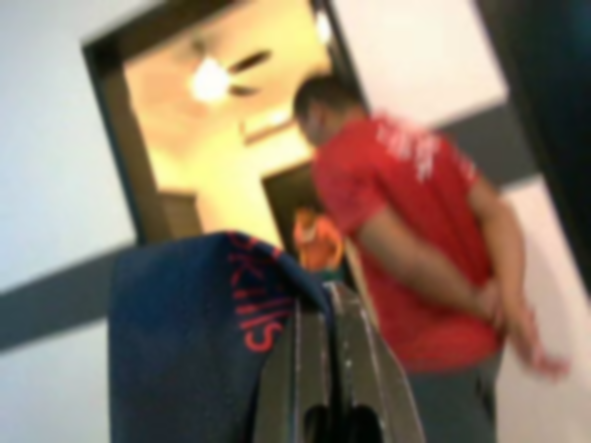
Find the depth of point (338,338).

0.083 m.

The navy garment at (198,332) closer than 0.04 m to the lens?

No.

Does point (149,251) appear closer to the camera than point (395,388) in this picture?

No.

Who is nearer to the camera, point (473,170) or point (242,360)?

Point (242,360).

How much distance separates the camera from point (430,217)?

0.775 m.

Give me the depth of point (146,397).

0.099 m.

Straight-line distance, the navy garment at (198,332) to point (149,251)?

0.030 m.

